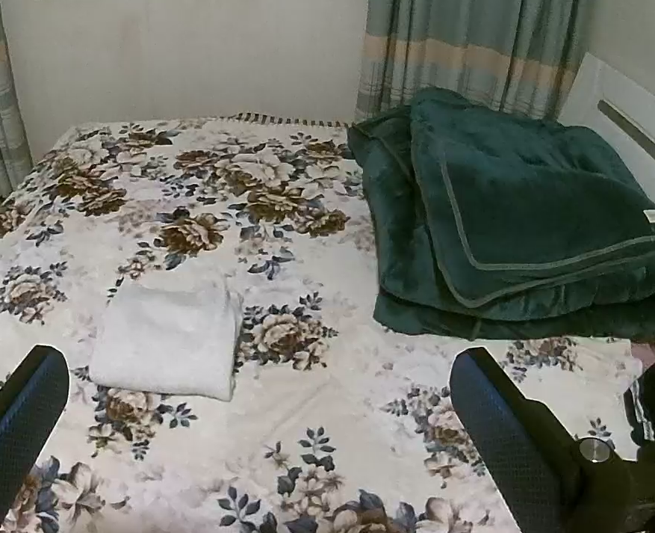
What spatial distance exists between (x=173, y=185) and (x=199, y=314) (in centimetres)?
54.1

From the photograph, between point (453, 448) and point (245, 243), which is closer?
point (453, 448)

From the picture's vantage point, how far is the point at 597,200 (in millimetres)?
899

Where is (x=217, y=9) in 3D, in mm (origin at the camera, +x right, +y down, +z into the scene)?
(-391, -958, 1492)

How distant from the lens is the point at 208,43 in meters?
1.57

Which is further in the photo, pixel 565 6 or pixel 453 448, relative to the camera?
pixel 565 6

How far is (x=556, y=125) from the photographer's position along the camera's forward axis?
1.48 meters

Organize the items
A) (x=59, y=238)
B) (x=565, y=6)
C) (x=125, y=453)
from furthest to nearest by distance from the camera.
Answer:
(x=565, y=6) → (x=59, y=238) → (x=125, y=453)

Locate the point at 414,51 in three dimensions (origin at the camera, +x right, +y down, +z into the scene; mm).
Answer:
(341, -769, 1536)

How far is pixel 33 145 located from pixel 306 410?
1.88m

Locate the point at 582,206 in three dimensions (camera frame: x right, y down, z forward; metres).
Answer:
(0.560, -0.111, 0.884)

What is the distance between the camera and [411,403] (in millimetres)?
828

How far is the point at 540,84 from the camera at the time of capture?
1.62m

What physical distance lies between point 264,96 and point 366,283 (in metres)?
1.04

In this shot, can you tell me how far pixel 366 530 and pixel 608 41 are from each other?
171.3 cm

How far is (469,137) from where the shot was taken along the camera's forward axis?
1176mm

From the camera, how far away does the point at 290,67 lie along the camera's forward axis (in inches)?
65.15

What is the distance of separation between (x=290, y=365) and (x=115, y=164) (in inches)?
34.47

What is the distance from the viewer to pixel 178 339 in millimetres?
793

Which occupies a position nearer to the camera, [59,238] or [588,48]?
[59,238]

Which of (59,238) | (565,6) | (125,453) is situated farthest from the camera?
(565,6)

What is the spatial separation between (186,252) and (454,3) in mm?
1273

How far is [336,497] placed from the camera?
672 mm
